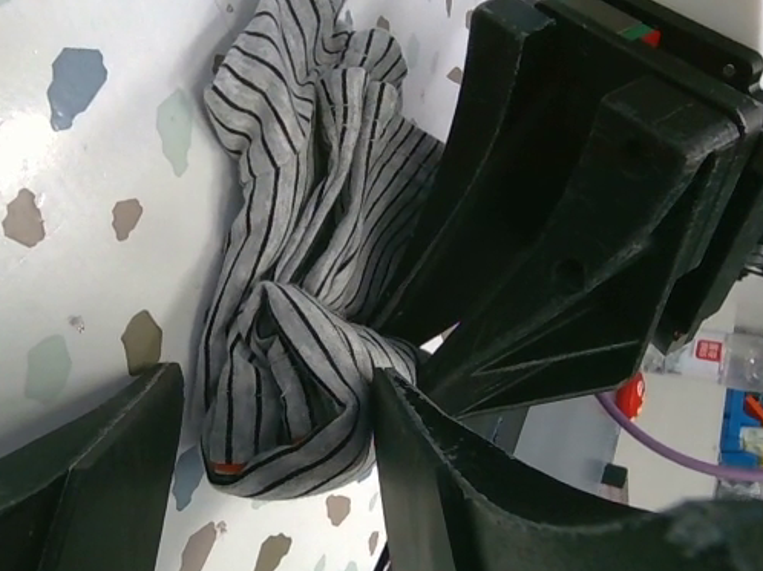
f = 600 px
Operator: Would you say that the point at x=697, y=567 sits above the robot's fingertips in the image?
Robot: no
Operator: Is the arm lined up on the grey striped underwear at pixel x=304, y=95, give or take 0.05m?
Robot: yes
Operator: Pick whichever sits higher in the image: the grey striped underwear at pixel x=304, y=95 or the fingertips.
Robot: the grey striped underwear at pixel x=304, y=95
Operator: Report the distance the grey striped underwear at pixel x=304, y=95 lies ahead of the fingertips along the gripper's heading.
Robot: around 0.071m
